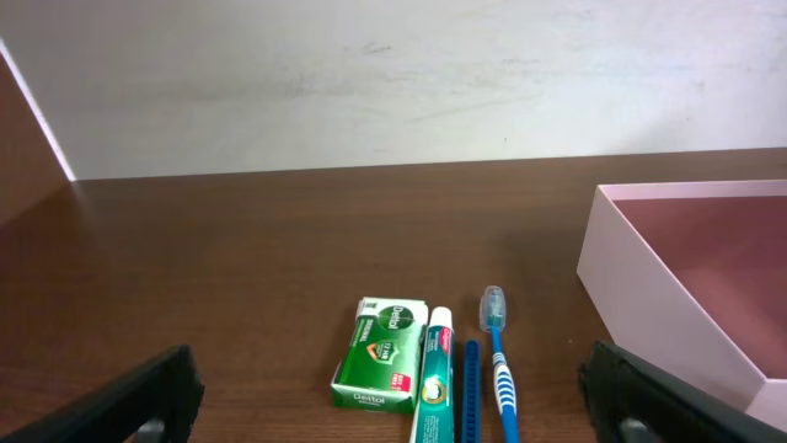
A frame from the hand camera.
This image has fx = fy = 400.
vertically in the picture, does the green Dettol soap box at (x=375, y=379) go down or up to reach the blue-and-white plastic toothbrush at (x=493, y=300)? Up.
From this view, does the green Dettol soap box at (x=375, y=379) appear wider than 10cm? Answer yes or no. No.
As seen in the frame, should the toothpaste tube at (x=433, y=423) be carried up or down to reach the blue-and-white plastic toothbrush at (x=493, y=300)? Up.
